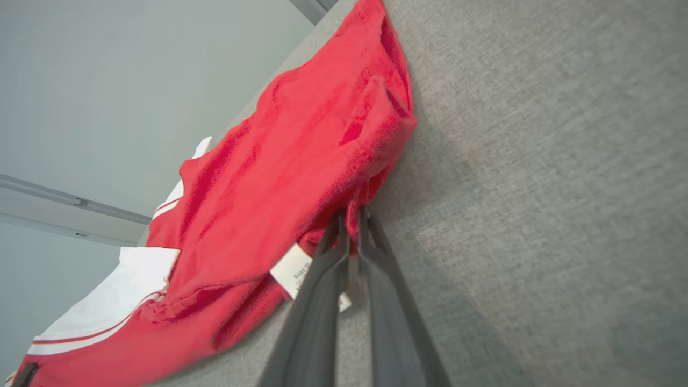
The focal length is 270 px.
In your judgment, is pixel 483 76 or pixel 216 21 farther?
pixel 216 21

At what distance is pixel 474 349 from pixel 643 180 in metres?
0.07

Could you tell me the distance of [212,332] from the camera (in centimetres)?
13.8

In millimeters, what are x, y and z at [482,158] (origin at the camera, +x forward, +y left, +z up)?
(95, -50, 12)

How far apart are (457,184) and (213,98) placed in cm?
69.6

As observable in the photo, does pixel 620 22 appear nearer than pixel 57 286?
Yes

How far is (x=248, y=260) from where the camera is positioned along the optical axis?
0.13 meters

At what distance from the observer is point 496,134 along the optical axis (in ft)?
0.31

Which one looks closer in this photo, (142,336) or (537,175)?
(537,175)

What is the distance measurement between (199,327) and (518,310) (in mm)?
159

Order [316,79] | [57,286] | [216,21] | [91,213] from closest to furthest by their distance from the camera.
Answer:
1. [316,79]
2. [216,21]
3. [57,286]
4. [91,213]

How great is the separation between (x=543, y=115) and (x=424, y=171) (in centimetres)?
4.3

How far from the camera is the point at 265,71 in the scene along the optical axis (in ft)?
2.00

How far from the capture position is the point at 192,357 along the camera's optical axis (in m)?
0.15

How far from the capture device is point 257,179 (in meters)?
0.20

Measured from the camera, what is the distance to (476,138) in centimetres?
9.9

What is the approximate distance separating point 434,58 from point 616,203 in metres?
0.09

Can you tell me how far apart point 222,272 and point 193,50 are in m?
0.60

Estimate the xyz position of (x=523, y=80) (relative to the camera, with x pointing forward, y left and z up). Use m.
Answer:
(0.094, -0.064, 0.040)

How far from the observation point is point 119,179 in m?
0.82

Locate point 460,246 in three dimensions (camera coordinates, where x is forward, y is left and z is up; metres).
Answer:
(0.091, -0.040, -0.019)

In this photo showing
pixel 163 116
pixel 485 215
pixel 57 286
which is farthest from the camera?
pixel 57 286

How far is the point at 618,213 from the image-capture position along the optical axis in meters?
0.07
